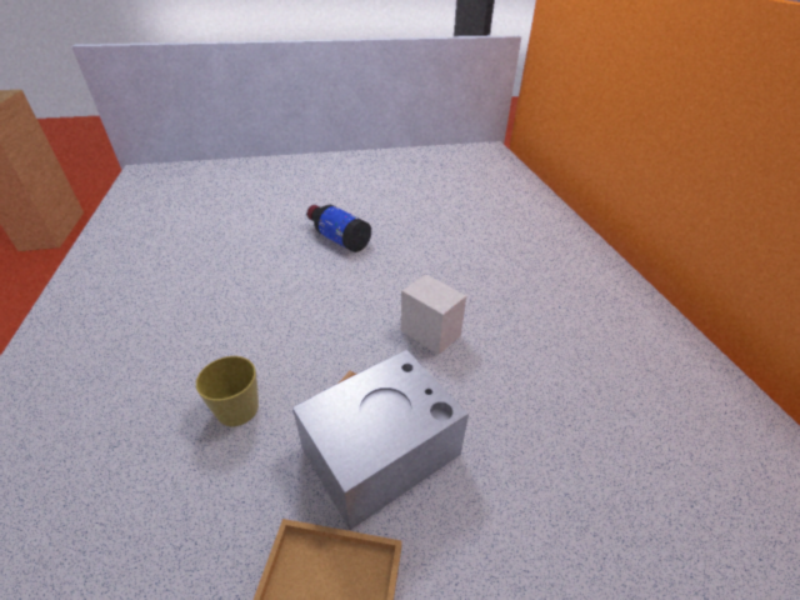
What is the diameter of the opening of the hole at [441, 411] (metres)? ~0.022 m.
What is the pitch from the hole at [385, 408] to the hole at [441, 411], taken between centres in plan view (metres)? ~0.054 m.
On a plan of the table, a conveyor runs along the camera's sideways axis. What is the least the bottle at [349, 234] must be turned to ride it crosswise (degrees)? ~49 degrees.
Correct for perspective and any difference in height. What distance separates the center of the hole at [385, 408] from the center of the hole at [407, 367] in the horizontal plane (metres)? ~0.056 m.
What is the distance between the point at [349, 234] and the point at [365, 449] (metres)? ~0.409 m.
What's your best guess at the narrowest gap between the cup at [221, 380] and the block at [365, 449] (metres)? ~0.065 m.
